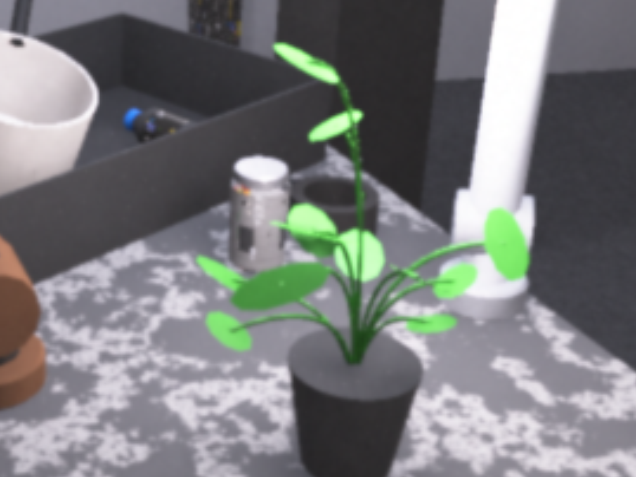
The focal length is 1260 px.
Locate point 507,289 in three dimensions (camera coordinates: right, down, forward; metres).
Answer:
(0.193, 0.052, 1.368)

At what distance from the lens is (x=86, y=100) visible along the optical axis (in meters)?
1.470

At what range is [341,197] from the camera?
5.132 feet

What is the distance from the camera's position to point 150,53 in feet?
6.150

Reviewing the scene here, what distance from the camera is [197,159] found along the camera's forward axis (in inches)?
59.64

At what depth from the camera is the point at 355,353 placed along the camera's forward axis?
1080mm

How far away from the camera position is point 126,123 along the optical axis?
1.724m

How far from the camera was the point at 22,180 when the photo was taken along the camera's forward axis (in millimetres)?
1387

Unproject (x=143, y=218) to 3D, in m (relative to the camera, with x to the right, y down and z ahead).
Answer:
(-0.204, -0.023, 1.472)

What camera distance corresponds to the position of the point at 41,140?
4.464 feet
